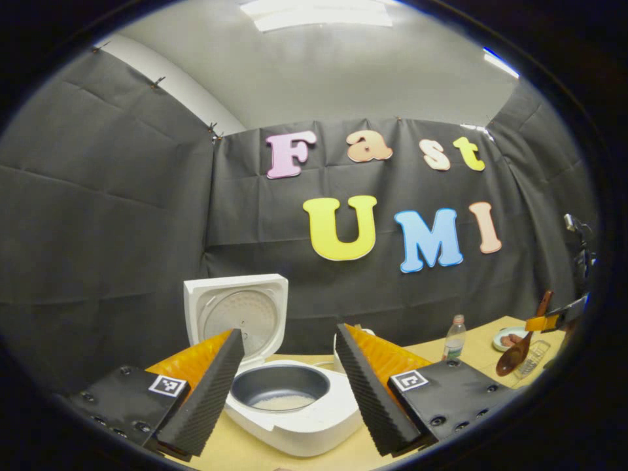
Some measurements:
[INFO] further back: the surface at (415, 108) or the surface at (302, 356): The surface at (415, 108).
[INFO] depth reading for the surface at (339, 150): 107 cm.
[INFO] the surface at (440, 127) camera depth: 103 cm.
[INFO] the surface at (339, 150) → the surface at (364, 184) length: 28 cm.
